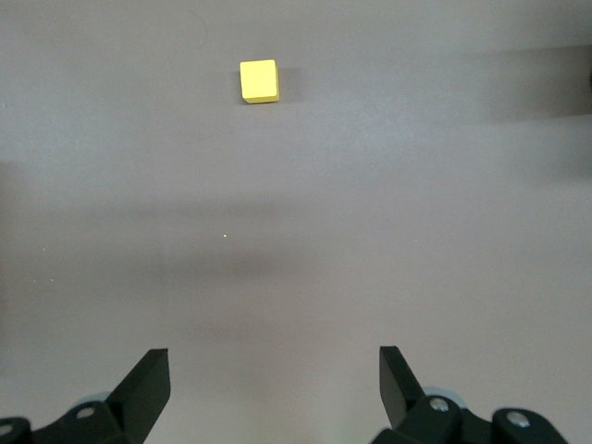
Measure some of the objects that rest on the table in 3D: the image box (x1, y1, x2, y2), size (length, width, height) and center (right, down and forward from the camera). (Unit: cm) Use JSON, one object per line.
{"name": "yellow cube", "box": [240, 60, 279, 104], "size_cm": [5.3, 5.2, 5.2], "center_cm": [-5.0, -20.3, 52.6]}

